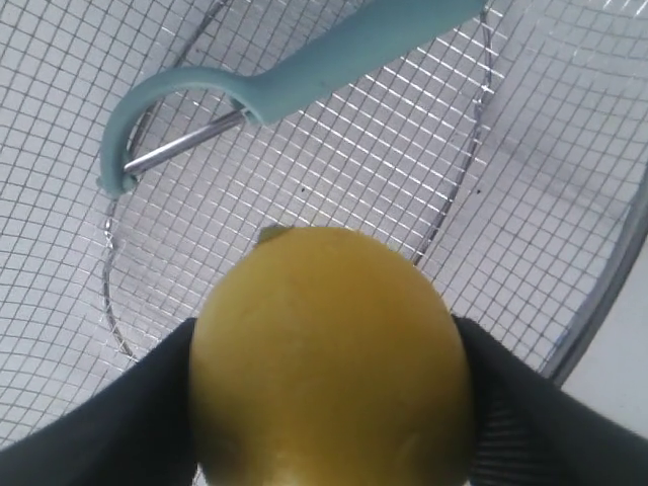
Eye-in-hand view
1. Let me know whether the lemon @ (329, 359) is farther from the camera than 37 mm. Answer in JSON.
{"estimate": true}
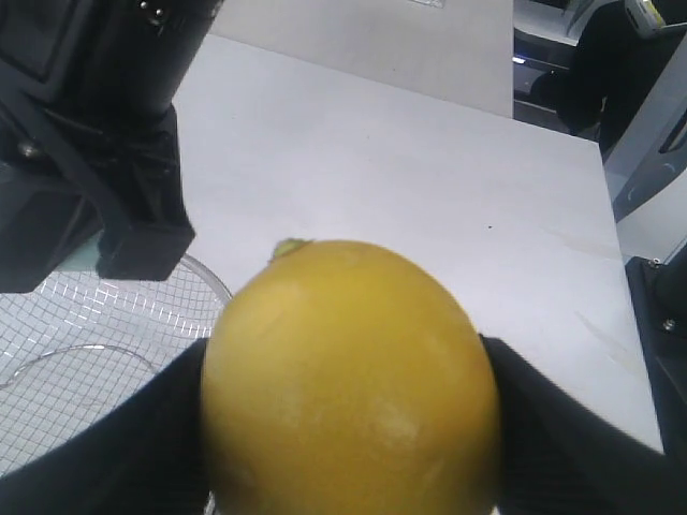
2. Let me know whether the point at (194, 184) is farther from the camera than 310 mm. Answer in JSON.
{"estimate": true}
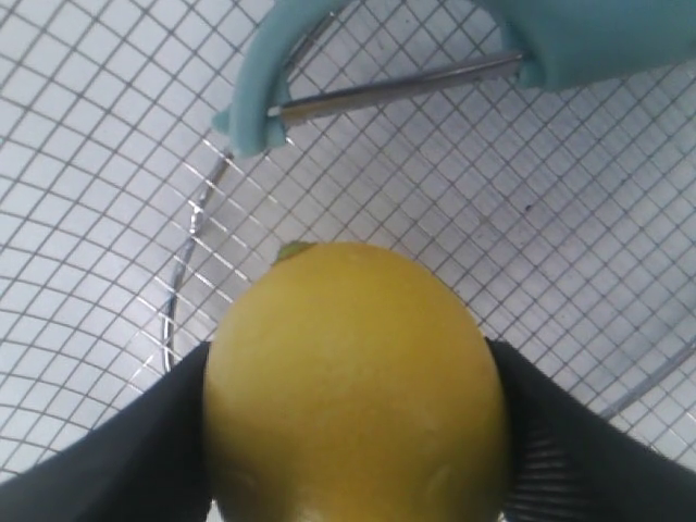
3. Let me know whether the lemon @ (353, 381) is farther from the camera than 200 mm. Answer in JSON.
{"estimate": false}
